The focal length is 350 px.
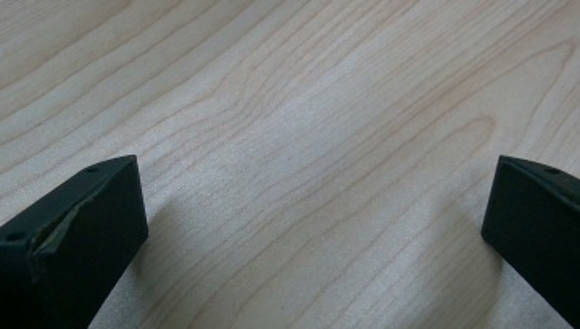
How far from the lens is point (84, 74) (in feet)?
0.464

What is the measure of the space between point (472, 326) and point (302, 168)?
2.93 inches

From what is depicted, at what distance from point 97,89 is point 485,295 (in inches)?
6.29

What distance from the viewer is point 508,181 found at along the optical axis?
8.5 centimetres

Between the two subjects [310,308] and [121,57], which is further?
[121,57]

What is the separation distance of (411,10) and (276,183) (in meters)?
0.103

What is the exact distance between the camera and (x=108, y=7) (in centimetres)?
15.7

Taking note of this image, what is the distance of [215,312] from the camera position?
108 millimetres

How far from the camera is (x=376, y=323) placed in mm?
108

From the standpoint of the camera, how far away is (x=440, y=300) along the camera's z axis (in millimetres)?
111

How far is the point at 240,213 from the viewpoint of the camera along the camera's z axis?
0.121 meters

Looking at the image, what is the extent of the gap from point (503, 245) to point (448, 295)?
31 millimetres

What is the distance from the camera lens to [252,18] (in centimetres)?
15.7

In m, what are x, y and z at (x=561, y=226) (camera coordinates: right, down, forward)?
(0.055, 0.013, 0.071)

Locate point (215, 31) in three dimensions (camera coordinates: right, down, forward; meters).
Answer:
(-0.033, -0.058, 0.153)

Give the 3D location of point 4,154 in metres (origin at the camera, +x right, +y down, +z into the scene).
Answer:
(-0.106, -0.004, 0.127)

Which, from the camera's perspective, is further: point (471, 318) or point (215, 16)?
point (215, 16)

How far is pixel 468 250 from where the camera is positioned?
0.118m

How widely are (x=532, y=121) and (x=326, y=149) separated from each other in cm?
8.4

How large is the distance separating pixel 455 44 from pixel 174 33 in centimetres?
12.2
